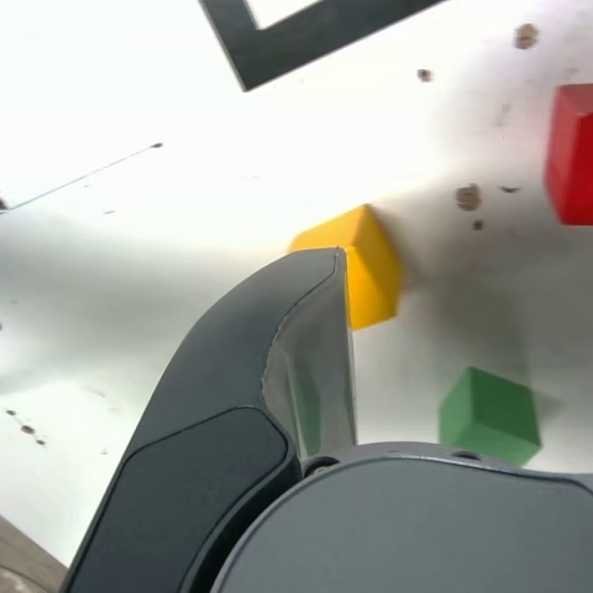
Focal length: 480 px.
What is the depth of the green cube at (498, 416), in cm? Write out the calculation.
Actual size ~ 5.4 cm
Edges: (443, 401), (538, 428)
Size in the image = sqrt((538 - 443)**2 + (428 - 401)**2) = 99 px
Distance = focal length * actual size / size in the image = 480 * 5.4 / 99 = 26.2 cm
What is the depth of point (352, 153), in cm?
21.3
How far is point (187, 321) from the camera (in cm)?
29.1
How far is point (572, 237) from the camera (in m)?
0.217
